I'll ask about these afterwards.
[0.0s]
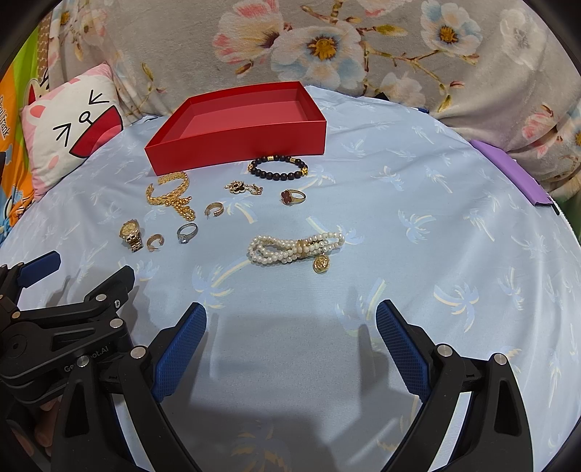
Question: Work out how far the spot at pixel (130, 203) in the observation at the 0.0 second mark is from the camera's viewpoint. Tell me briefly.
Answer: About 23 cm from the camera.

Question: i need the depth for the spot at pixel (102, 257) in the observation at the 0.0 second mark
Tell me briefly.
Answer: 17 cm from the camera.

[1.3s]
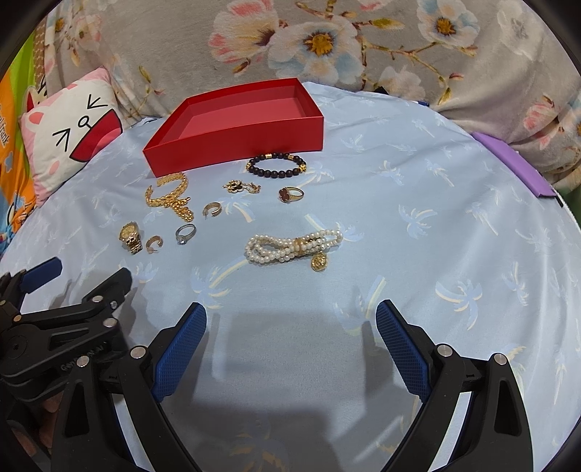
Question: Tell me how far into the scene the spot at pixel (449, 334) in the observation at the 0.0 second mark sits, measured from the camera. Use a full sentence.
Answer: The camera is 12 cm from the spot at pixel (449, 334) in the observation at the 0.0 second mark.

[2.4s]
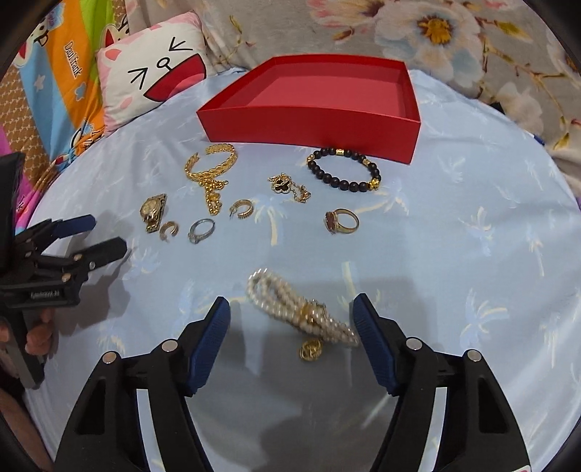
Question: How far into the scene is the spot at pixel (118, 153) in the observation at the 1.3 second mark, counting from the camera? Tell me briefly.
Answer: Looks like 38 cm.

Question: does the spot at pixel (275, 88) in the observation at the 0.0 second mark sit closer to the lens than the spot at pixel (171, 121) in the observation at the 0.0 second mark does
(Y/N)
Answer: N

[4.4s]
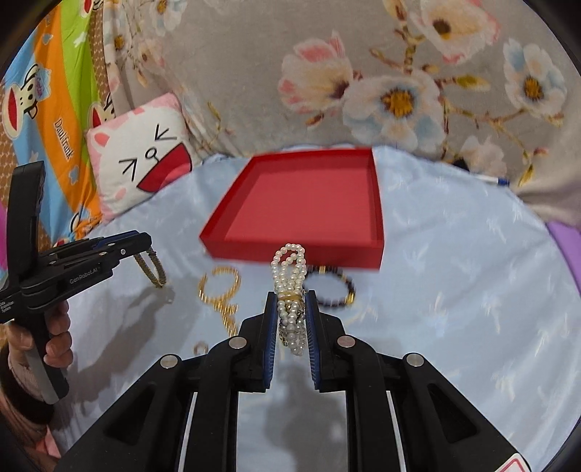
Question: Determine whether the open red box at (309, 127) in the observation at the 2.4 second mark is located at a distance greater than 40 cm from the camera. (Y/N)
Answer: N

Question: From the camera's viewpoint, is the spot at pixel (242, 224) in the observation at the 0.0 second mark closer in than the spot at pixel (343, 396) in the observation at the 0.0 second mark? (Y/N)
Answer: N

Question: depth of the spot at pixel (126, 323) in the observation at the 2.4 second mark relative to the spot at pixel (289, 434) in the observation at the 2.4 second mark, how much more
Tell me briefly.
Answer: Close to 4 cm.

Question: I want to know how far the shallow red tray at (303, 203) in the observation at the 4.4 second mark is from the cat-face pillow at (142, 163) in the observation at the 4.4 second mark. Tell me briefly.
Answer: Straight line: 49 cm.

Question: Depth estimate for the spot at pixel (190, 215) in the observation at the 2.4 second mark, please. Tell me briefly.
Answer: It's roughly 18 cm from the lens.

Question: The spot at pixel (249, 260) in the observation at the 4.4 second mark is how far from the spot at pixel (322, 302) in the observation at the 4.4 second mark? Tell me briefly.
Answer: I get 12 cm.

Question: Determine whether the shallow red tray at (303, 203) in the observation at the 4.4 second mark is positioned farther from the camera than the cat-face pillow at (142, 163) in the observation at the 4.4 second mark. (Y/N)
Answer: N

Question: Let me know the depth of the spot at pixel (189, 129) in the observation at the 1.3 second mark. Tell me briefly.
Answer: 37 cm.

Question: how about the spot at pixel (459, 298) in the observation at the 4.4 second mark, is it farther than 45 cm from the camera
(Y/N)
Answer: N

